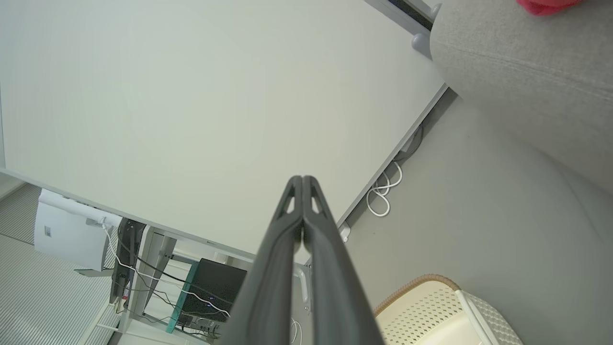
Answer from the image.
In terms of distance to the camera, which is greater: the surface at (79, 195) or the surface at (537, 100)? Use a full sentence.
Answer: Of the two, the surface at (79, 195) and the surface at (537, 100), the farther is the surface at (79, 195).
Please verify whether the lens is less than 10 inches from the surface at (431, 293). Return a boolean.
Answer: false
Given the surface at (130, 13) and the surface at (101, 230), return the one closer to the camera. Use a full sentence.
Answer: Between the surface at (130, 13) and the surface at (101, 230), the one that comes first in depth is the surface at (130, 13).
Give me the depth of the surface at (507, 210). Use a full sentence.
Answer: Along the camera's viewing axis, the surface at (507, 210) is 18.8 inches out.
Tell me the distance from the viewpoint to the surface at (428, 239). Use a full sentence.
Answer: From the lens, the surface at (428, 239) is about 24.6 inches away.
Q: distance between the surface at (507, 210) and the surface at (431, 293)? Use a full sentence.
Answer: Measured point to point, the surface at (507, 210) and the surface at (431, 293) are 9.5 inches apart.
